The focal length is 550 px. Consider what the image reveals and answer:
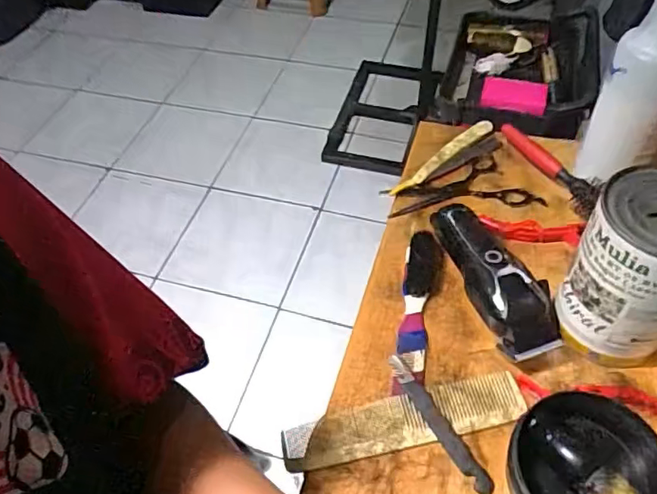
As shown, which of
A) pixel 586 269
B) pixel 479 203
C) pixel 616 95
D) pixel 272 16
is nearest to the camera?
pixel 586 269

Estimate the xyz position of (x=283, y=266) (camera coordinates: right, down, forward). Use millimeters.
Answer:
(-144, 62, 1750)

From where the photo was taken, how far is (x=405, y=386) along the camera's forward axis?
0.432 metres

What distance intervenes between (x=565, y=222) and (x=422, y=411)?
24.0cm

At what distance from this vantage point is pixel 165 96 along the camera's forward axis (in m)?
2.222

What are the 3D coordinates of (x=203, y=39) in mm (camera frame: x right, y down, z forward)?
(-524, -871, 2305)

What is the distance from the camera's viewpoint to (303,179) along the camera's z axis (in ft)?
7.209

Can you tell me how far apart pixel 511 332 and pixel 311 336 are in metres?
1.210

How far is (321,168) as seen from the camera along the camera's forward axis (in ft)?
7.040

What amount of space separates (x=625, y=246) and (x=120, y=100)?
227.6 cm

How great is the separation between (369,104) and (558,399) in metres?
1.829

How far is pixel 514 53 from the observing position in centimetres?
121.2

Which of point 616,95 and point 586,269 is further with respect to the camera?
point 616,95

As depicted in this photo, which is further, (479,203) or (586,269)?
(479,203)

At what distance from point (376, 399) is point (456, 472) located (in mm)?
77

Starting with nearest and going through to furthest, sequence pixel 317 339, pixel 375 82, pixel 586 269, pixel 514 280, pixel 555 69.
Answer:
pixel 586 269, pixel 514 280, pixel 555 69, pixel 317 339, pixel 375 82

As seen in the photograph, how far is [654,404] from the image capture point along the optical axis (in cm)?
41.2

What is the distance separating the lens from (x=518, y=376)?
1.429 ft

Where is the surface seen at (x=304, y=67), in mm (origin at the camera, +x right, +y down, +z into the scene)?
(-95, -712, 2178)

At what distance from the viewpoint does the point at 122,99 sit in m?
2.276

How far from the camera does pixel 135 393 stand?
0.330 meters

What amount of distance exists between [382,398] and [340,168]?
150.4 cm

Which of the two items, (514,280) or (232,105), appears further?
(232,105)
